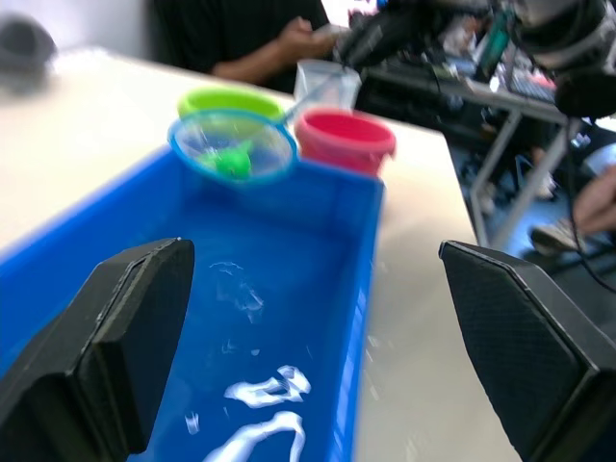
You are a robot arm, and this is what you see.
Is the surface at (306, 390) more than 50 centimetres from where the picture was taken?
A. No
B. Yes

A. No

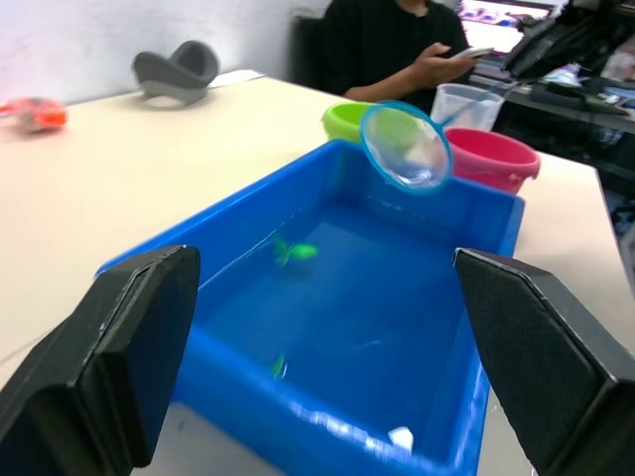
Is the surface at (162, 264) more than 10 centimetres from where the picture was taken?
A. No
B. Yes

A. No

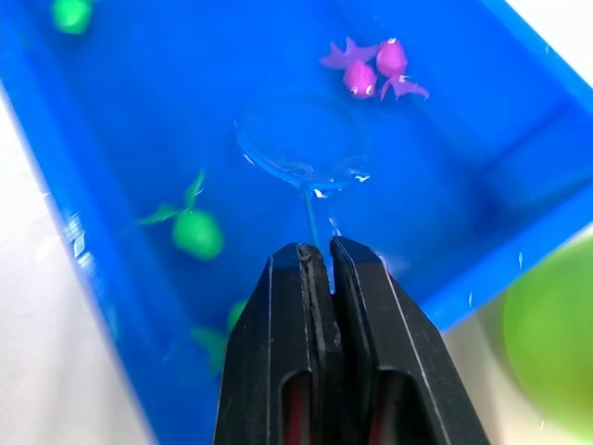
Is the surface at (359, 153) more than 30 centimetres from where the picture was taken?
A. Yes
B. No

B. No

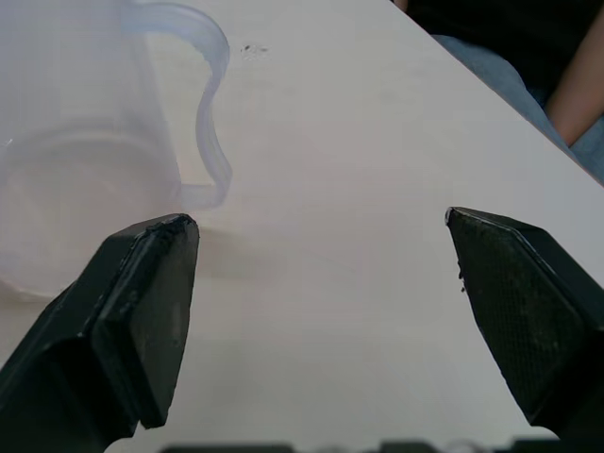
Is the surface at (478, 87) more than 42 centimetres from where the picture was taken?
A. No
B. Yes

A. No

